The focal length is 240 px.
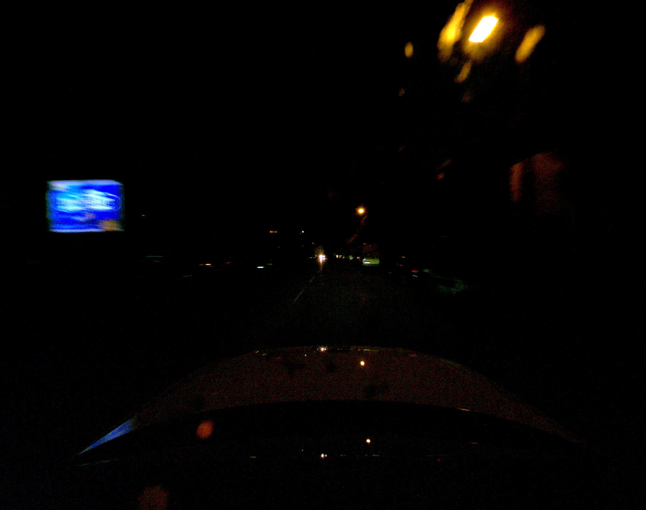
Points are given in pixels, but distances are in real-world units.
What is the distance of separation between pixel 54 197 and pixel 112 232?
3537 mm

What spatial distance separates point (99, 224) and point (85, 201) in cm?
139

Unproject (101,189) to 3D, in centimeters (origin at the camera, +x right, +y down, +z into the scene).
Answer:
(-1130, -315, 1210)

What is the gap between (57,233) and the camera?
474 inches

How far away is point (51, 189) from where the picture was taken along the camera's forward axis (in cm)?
1212

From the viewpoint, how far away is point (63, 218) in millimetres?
12205

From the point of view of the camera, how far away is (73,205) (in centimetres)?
1218

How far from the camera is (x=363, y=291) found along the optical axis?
9400 millimetres

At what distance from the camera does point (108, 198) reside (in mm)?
12132

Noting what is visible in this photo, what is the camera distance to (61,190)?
12.2 m

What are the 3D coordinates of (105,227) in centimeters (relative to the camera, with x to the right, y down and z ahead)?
(-1116, -129, 1213)

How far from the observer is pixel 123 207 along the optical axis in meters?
12.1

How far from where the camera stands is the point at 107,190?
12.1m

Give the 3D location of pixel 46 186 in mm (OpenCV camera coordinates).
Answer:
(-14810, -3513, 12736)
